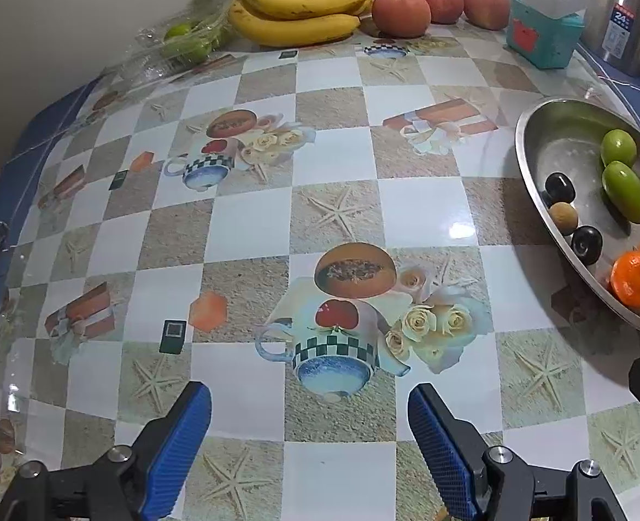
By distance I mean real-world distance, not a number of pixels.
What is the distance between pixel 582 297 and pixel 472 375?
0.352 ft

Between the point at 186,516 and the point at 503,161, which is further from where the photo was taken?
the point at 503,161

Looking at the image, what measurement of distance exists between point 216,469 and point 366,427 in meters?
0.099

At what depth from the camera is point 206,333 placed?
0.710 ft

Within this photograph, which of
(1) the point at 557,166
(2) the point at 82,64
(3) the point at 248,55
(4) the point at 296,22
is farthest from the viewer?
(2) the point at 82,64

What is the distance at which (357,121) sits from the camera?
0.284 metres

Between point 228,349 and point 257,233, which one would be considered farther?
point 257,233

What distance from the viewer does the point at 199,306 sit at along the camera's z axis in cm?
22.7

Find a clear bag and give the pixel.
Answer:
(185, 38)

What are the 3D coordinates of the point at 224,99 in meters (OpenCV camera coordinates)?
(-0.103, -0.180, 0.331)

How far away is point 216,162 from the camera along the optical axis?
288mm

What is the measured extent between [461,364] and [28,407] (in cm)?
37.8

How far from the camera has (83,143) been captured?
358mm

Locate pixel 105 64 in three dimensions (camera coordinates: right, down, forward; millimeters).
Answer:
(-399, -391, 467)

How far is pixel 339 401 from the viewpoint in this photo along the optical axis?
0.609 ft

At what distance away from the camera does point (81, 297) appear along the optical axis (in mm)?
251

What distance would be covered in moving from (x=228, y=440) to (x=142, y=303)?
5.00 inches

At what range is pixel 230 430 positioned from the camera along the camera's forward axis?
18.5 centimetres
